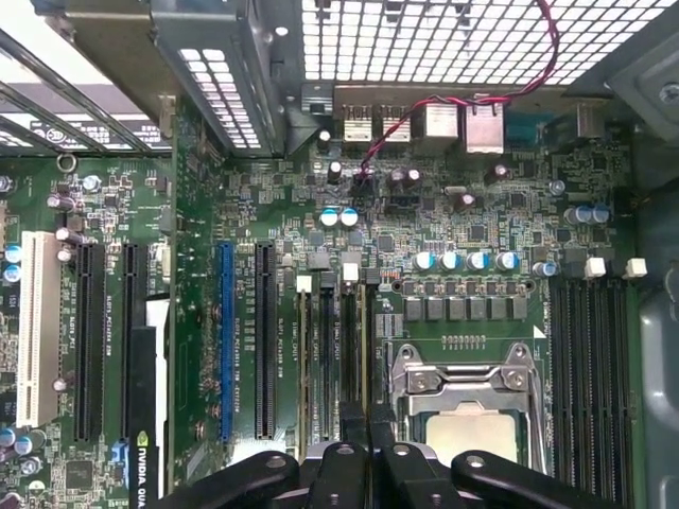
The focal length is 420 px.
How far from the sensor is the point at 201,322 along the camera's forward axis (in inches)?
6.14

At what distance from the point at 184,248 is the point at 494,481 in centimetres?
11.1

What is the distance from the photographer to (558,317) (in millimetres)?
203

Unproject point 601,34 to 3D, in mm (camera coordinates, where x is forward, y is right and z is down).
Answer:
(139, 88, -76)

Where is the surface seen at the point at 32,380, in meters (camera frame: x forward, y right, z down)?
(0.180, -0.133, 0.052)

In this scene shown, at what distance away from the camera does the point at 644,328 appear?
0.209 meters

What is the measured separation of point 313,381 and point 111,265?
0.363 feet

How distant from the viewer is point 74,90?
0.444 ft

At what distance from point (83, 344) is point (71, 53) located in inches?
5.04

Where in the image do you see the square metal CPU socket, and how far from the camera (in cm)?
[466,408], 19.7 cm

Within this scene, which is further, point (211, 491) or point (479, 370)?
point (479, 370)

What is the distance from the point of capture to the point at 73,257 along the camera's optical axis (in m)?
0.191

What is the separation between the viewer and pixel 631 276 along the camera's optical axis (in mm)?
193

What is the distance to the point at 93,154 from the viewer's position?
200 mm

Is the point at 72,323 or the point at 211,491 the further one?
the point at 72,323

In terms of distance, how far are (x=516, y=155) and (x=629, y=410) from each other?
138 mm

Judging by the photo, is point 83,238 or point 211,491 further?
point 83,238

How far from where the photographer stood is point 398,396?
200 millimetres
